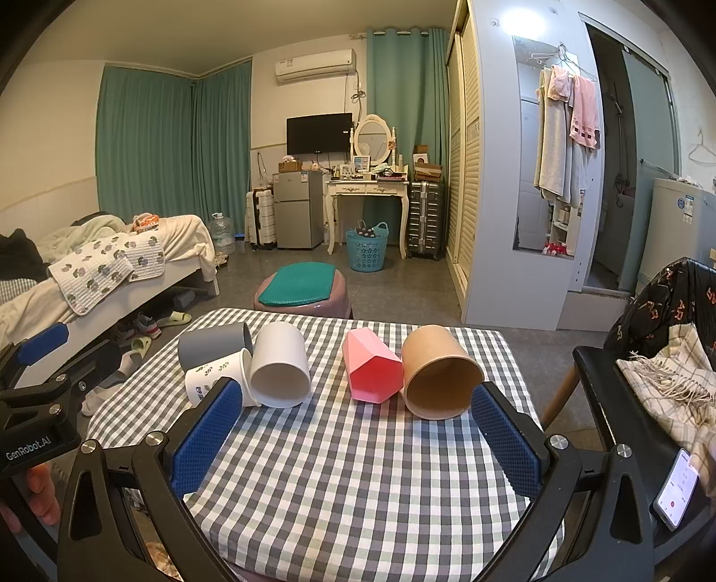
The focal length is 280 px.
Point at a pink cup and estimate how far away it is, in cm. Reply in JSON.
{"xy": [369, 372], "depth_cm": 28.9}
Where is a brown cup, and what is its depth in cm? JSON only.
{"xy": [441, 378], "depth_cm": 32.9}
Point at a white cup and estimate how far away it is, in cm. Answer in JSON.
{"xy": [280, 367], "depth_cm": 28.1}
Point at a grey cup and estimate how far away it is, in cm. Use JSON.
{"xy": [210, 347], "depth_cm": 31.6}
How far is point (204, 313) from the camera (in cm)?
155.8
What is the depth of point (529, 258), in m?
1.196
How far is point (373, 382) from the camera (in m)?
0.295
